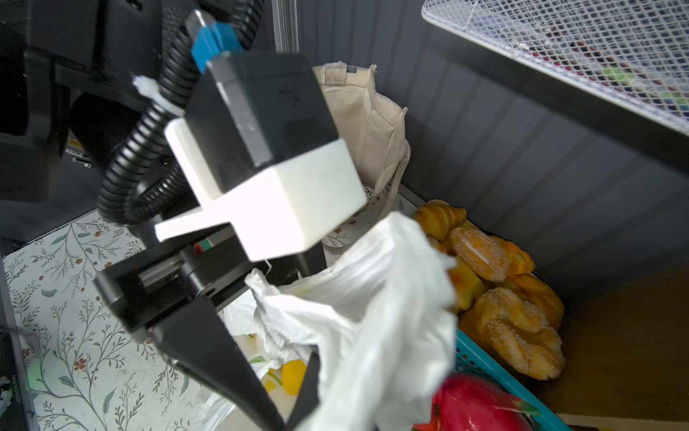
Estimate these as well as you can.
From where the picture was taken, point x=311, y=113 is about 2.4 inches away.
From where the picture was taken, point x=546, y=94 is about 13.5 inches away.
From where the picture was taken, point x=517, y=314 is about 14.7 inches away.
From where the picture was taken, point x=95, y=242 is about 19.1 inches away.
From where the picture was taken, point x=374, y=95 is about 15.4 inches away.
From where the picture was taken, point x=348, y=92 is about 17.6 inches away.
